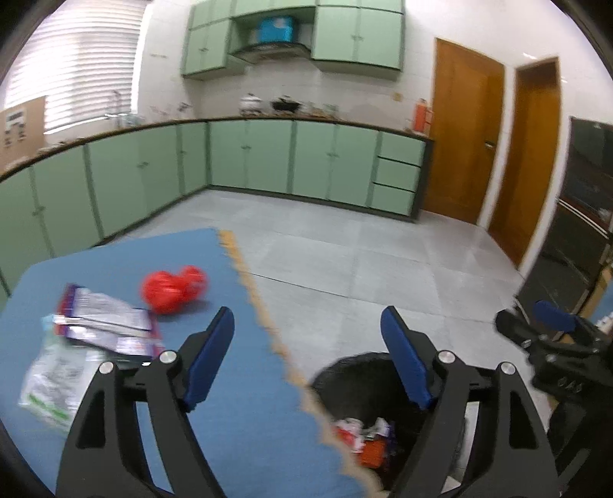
Prompt: From where this photo was taken, how far away is the spot at (260, 235)?
Options: 666.3 cm | 155.8 cm | 322.2 cm
Response: 155.8 cm

Prompt: Is the spot at (405, 126) at a shallower depth than the spot at (205, 408)?
Options: No | Yes
Response: No

Prompt: How far away from the viewer does the spot at (222, 303) sit?
Options: 17.5 cm | 11.4 cm | 27.0 cm
Response: 27.0 cm

Prompt: How far is the spot at (295, 284) from me, looking through this camera?
Options: 342.5 cm | 114.1 cm | 65.9 cm | 197.7 cm
Response: 114.1 cm

Prompt: Give me the depth of the spot at (358, 403).
Options: 47.5 cm | 79.8 cm
Response: 47.5 cm

